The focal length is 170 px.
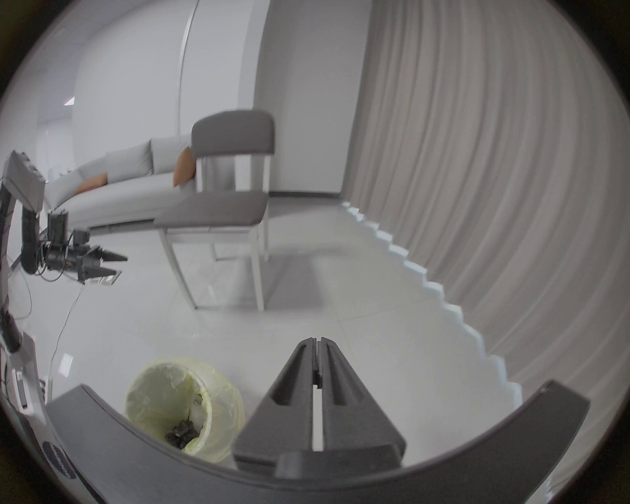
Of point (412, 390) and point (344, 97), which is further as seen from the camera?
point (344, 97)

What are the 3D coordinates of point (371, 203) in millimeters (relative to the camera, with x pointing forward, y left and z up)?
(1587, -557, 486)

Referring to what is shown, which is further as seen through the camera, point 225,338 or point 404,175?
point 404,175

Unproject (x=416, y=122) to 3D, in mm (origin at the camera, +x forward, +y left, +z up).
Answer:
(938, -752, 955)

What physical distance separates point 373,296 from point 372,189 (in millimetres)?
1179

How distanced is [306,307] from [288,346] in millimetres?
209

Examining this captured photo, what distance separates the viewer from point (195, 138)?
573 millimetres

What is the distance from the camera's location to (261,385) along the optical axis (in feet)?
1.553

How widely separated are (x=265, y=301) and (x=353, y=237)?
0.918 meters

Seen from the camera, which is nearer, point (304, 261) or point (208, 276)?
point (208, 276)

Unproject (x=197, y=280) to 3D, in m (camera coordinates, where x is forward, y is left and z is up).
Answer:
(0.808, 0.642, -0.152)

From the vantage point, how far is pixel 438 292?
3.088 feet

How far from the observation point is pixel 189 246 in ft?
3.425

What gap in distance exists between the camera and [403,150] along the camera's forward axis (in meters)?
1.101

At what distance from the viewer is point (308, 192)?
83.28 inches

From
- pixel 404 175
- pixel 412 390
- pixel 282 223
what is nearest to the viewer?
pixel 412 390

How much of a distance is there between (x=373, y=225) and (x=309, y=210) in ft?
2.272

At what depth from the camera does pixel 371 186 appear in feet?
5.290

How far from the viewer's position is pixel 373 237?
57.76 inches

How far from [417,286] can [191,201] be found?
1282 millimetres

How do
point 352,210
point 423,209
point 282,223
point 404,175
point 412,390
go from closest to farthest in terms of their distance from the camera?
point 412,390
point 423,209
point 404,175
point 282,223
point 352,210

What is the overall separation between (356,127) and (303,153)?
70.6 centimetres

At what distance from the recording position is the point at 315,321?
72.2cm
